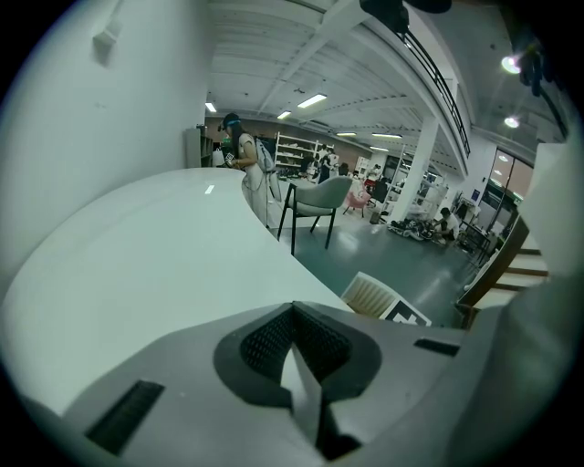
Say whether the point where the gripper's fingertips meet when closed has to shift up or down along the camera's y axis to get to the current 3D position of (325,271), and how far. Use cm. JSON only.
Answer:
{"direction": "down", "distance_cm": 26.5}

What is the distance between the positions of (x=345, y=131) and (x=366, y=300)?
22.049 ft

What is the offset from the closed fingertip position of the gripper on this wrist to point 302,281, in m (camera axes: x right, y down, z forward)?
(0.005, -0.005, 0.033)

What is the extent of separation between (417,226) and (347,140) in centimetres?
486.7

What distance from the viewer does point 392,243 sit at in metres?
1.90

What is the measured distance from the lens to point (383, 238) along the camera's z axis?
2003mm

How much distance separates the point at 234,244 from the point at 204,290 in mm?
73

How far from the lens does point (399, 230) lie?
2210 mm

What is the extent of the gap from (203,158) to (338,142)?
594.0 centimetres

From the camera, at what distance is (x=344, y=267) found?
1282 millimetres

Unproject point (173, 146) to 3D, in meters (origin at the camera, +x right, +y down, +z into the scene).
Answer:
(-0.896, -0.692, 0.759)

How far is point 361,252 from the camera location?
5.106ft

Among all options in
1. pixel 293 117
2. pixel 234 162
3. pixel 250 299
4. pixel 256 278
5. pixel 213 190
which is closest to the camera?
pixel 250 299

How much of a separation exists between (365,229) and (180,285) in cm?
248.9

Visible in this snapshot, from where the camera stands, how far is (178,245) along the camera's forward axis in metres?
0.15

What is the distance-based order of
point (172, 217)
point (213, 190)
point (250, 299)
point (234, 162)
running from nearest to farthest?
point (250, 299) → point (172, 217) → point (213, 190) → point (234, 162)

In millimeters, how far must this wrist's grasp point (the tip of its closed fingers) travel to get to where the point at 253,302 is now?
41

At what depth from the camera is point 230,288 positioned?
0.12 m

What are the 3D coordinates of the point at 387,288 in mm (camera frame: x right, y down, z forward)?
(191, 104, 230)

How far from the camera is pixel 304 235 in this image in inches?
65.01

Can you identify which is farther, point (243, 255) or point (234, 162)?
point (234, 162)

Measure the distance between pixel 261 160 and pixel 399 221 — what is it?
279.9 centimetres

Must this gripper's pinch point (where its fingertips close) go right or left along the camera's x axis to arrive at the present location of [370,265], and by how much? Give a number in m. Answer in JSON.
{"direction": "right", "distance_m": 0.865}

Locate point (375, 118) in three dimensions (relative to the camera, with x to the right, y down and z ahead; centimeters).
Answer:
(264.0, -366.9, 309.4)

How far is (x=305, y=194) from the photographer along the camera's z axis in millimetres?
1018

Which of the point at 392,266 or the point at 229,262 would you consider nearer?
the point at 229,262

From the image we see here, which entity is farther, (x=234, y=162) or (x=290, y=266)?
(x=234, y=162)
